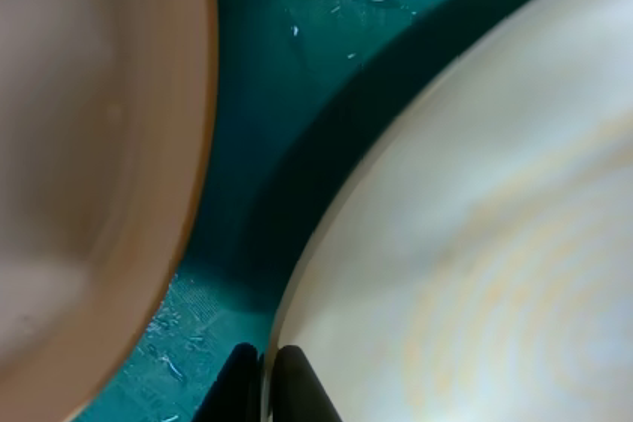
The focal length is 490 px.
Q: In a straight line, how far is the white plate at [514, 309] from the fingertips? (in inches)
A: 2.4 inches
